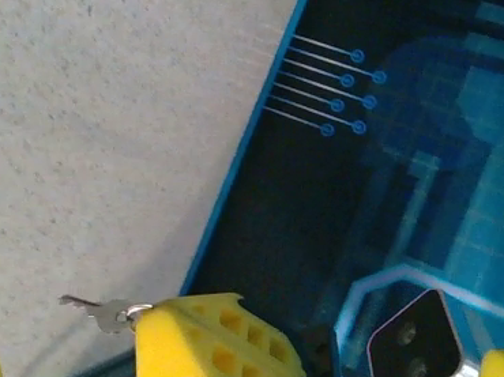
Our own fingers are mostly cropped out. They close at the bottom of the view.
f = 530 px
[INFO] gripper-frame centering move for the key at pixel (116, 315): 4.6 centimetres to the left; 6.6 centimetres down.
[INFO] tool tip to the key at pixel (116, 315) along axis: 8.9 centimetres.
